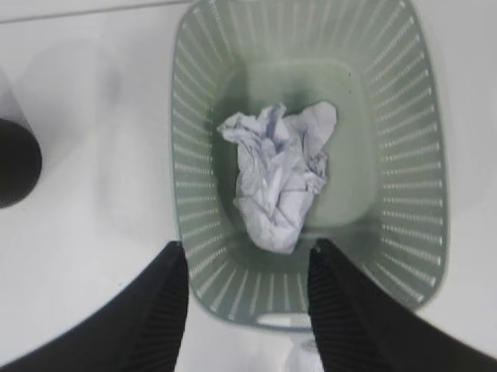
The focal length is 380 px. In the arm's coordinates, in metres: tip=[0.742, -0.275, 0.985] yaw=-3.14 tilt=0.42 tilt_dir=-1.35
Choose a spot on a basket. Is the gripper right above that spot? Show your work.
Basket: at (194, 194)
Going straight down, the gripper lands at: (263, 204)
Offset right in the picture ≈ -0.046 m
Offset up in the picture ≈ 0.008 m
Picture right, in the arm's axes = (cos(yaw), sin(yaw)) = (cos(-3.14), sin(-3.14)) = (-1.000, -0.002)
Picture up, in the arm's axes = (-sin(yaw), cos(yaw)) = (0.002, -1.000)
Move = offset right × picture right + offset up × picture up = -0.046 × (-1.000, -0.002) + 0.008 × (0.002, -1.000) = (0.046, -0.008) m
Goal = tip + move = (0.742, -0.275) + (0.046, -0.008) = (0.788, -0.283) m
Distance to move = √(0.046² + (-0.008)²) = 0.047 m
Lined up (within 0.02 m)? 0.047 ≥ 0.02, so no
